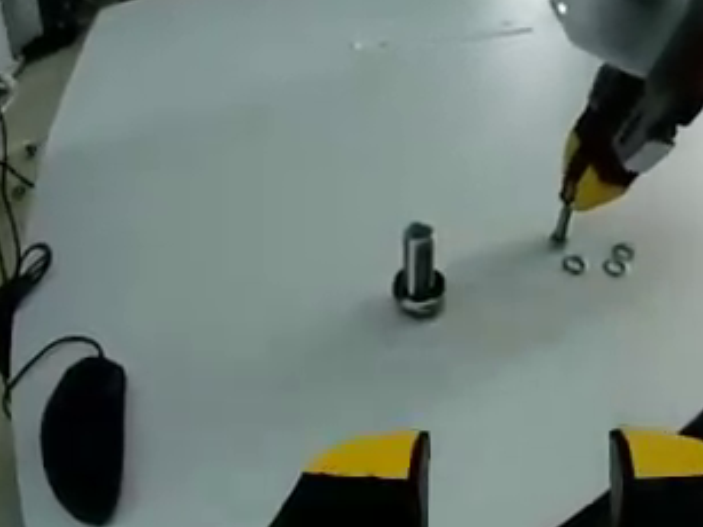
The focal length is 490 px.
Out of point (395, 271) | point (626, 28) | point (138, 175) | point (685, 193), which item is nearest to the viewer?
point (626, 28)

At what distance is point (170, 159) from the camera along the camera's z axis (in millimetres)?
483

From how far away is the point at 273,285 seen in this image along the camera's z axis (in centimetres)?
36.0

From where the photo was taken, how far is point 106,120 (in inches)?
21.93

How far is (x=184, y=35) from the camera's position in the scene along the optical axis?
0.728 m

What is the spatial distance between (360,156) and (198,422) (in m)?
0.284

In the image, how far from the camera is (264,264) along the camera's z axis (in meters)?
0.375

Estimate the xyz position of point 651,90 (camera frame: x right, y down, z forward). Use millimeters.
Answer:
(164, -98, 220)

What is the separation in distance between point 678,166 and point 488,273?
0.275m

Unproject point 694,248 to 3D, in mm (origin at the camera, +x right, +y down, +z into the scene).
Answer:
(293, -8, 342)

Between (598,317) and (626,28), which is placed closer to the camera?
(626,28)

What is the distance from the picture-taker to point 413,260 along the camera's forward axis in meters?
0.300

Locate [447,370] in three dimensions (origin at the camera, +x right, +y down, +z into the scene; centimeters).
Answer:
(5.9, 6.8, 30.1)

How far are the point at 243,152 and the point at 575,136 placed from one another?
31.9 centimetres

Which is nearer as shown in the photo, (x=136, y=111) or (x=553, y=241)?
(x=553, y=241)

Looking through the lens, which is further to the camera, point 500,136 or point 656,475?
point 500,136

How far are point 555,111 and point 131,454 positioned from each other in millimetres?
532

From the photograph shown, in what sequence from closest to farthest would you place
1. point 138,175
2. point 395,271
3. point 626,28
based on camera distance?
1. point 626,28
2. point 395,271
3. point 138,175

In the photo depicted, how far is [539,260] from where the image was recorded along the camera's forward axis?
35.4cm

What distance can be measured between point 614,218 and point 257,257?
1.000 feet

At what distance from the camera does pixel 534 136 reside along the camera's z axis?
0.465 m

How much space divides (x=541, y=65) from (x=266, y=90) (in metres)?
0.368

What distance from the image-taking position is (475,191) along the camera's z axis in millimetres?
412
